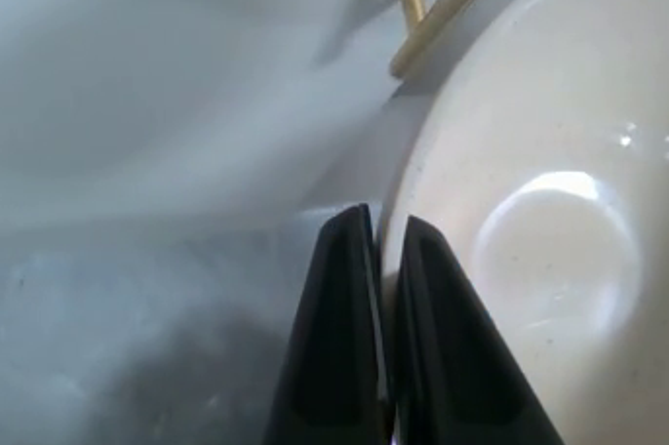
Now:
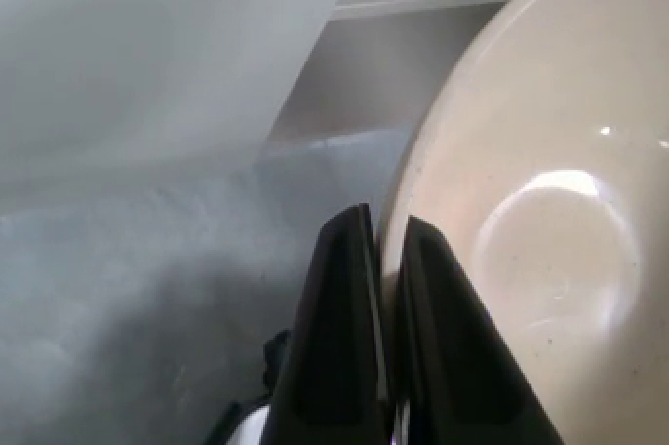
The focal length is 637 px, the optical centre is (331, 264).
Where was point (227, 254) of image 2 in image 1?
[244, 307]
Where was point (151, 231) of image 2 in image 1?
[174, 279]
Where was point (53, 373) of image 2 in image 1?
[68, 410]
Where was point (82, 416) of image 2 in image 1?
out of view
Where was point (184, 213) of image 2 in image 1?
[207, 265]
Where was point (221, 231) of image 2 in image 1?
[240, 284]
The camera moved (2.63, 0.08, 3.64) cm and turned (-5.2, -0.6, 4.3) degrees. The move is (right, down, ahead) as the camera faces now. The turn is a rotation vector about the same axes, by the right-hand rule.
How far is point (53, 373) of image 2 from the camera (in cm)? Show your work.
In image 1: (68, 410)
Lens distortion: small
Corrected for the turn = (68, 410) rotated by (5.2, 0.6, -4.3) degrees = (90, 368)
Disparity in x = 90 - 53 = 37 px
Pixels from centre = 90 - 331 = -241 px
Depth = (focal length * move right - pixels from centre * move ahead) / disparity = (637 * 2.63 - (-241) * 3.64) / 37 = (1675.31 - (-877.24)) / 37 = 2552.55 / 37 = 69.0 cm
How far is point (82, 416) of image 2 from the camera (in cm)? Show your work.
In image 1: out of view, so can't triangulate
Depth by eye ~ 70.7 cm
